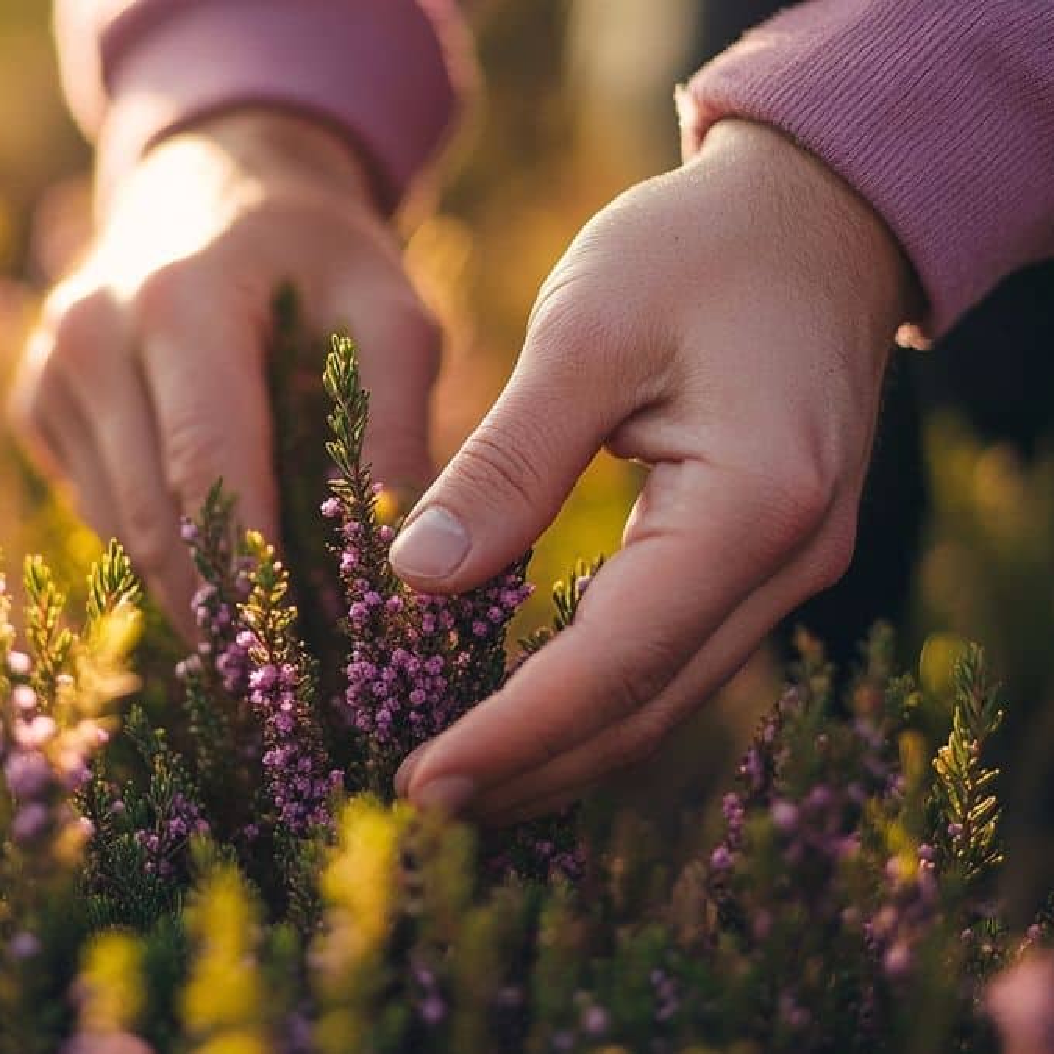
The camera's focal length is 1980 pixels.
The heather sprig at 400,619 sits 46.6 cm from the camera.
